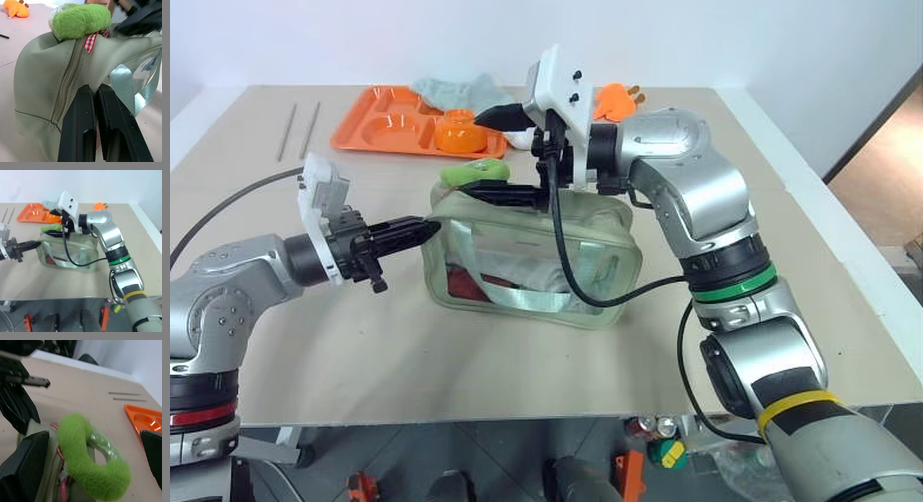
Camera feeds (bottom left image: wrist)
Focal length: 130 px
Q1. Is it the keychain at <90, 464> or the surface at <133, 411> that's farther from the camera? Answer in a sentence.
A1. Of the keychain at <90, 464> and the surface at <133, 411>, the one farther from the camera is the surface at <133, 411>.

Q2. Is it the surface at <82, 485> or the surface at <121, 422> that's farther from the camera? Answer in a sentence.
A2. Of the surface at <82, 485> and the surface at <121, 422>, the one farther from the camera is the surface at <121, 422>.

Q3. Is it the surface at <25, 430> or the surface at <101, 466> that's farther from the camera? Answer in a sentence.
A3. Of the surface at <25, 430> and the surface at <101, 466>, the one farther from the camera is the surface at <25, 430>.

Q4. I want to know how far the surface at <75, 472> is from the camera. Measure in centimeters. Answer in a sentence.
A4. Relative to the camera, the surface at <75, 472> sits at a depth of 8.4 cm.

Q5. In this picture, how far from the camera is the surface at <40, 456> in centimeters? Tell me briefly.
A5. The surface at <40, 456> sits 8.0 cm from the camera.

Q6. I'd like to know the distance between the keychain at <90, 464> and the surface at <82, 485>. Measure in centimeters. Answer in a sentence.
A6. Taking depth into account, the keychain at <90, 464> and the surface at <82, 485> are 1.4 cm apart.

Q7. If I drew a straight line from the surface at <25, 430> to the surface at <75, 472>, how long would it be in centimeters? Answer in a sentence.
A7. The actual distance between the surface at <25, 430> and the surface at <75, 472> is close to 7.0 cm.

